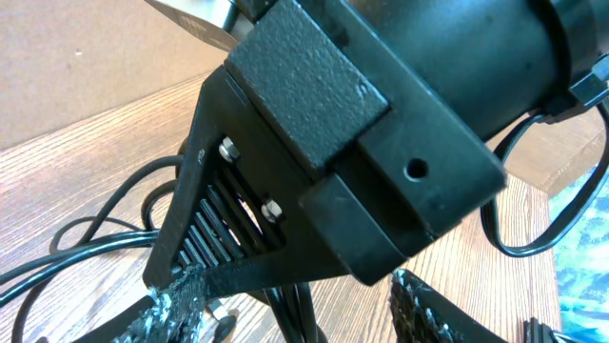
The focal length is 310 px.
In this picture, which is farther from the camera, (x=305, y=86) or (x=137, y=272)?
(x=137, y=272)

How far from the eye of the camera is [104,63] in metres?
0.484

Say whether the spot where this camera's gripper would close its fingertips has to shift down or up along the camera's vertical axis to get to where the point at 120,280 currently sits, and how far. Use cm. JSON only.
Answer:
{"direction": "down", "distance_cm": 9.0}

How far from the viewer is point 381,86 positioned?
4.7cm

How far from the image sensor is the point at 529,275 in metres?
0.522

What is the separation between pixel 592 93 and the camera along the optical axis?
72 mm

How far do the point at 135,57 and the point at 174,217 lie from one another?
21.11 inches

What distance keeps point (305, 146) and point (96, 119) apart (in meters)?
0.581

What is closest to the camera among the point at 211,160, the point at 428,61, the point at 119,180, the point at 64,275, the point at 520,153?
the point at 428,61

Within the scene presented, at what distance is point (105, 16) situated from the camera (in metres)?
0.448

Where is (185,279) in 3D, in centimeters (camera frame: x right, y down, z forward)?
(-3.1, 2.8, 7.9)

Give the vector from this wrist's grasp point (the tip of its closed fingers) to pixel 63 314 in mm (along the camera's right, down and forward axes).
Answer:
(-246, 112, 217)

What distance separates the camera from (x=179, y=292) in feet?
0.243

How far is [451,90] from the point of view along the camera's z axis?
0.064 m

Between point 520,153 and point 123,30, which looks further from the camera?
point 520,153

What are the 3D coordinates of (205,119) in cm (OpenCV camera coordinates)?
(-2.8, -1.4, 8.5)

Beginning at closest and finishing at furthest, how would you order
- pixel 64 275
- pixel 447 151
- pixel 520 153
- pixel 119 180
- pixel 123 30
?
1. pixel 447 151
2. pixel 64 275
3. pixel 119 180
4. pixel 123 30
5. pixel 520 153

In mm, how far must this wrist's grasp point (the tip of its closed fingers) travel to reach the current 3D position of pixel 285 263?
19

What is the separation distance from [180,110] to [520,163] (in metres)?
0.759

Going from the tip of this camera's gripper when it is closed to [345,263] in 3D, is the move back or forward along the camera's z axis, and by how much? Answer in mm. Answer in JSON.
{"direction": "back", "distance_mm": 45}

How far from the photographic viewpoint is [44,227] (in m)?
0.367

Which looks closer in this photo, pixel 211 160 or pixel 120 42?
pixel 211 160

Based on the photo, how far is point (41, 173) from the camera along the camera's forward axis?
416 millimetres

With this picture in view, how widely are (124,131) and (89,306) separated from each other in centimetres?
29.0

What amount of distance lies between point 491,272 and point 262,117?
0.565 meters

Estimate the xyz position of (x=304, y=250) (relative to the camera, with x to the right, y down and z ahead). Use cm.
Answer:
(0.0, 1.9, 7.5)

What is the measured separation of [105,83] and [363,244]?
588 mm
